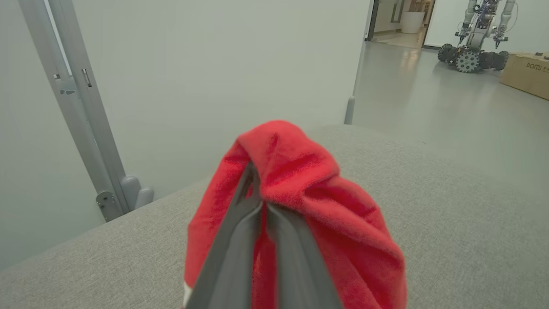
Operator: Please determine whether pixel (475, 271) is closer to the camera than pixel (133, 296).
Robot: no
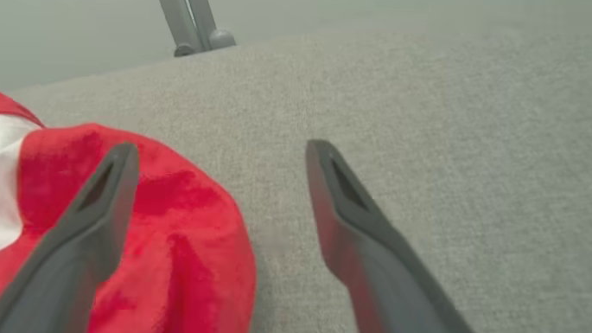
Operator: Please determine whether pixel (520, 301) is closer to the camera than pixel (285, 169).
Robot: yes
